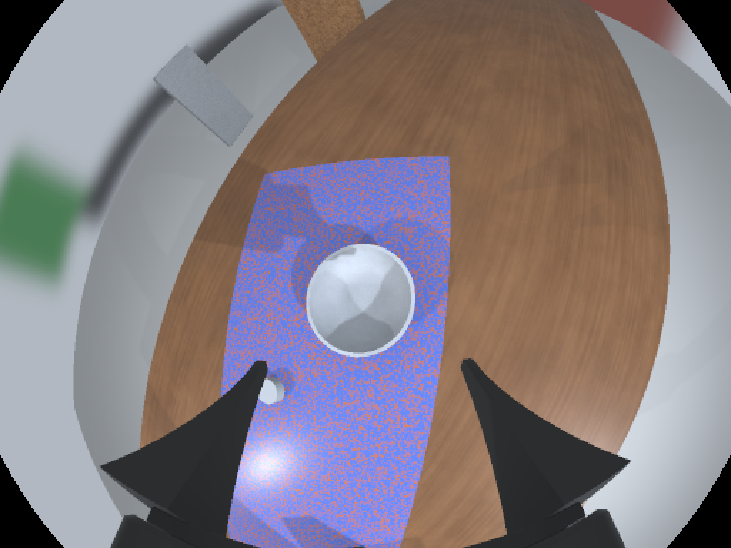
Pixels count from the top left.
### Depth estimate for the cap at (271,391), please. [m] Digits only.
0.206

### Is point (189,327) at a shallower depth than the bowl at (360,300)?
no

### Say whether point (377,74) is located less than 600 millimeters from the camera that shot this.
yes

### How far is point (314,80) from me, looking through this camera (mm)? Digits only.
330

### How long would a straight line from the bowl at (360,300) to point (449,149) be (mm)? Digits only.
175

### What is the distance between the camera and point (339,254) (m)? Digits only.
0.204

